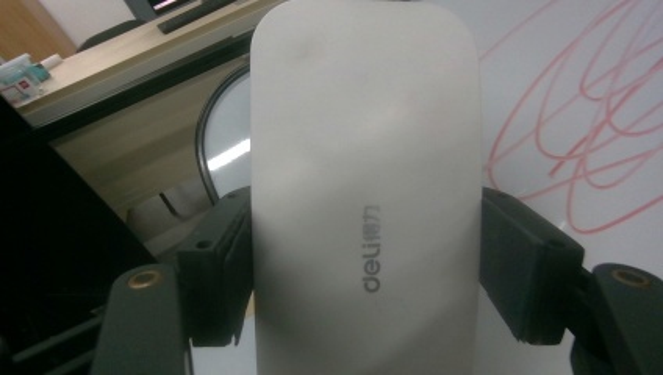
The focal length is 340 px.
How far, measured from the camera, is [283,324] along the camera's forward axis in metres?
0.090

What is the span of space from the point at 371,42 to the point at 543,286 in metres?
0.071

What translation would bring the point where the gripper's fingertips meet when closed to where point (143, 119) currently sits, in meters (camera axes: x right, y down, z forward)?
(-0.652, -0.240, 1.036)

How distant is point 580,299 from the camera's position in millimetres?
67

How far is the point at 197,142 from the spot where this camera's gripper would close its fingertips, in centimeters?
6.4

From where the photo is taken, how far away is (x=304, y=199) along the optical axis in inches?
3.44

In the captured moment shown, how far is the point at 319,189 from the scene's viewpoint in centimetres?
8.7

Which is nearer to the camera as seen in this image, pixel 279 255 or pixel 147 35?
pixel 279 255

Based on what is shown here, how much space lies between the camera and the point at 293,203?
8.7cm

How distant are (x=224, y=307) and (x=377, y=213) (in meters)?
0.043

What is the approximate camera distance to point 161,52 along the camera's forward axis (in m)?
1.091

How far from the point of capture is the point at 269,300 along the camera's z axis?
9.0cm

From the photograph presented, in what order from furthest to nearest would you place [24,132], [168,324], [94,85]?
[94,85]
[24,132]
[168,324]

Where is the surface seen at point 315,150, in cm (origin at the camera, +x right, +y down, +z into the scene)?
(-0.4, -1.0, 8.8)

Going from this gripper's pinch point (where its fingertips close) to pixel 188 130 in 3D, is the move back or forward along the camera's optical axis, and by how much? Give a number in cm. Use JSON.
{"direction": "forward", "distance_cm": 109.8}

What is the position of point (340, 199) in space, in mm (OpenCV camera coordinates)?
(2, 3, 88)

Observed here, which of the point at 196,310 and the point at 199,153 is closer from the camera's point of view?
the point at 196,310

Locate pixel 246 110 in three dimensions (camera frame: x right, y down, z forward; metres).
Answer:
(-0.031, -0.029, 0.124)

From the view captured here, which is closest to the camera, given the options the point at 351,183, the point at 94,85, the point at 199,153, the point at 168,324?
the point at 168,324

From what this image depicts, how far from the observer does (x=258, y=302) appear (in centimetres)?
9.0

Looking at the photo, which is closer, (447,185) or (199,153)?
(447,185)

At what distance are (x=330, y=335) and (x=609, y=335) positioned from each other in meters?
0.059

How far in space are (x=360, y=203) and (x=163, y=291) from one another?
4.9 cm

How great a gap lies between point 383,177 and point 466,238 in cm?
2.8

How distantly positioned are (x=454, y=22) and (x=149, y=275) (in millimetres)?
97

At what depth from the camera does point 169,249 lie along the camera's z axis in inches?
63.82

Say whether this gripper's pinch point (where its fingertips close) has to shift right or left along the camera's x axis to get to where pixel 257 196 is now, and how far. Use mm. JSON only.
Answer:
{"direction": "left", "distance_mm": 29}
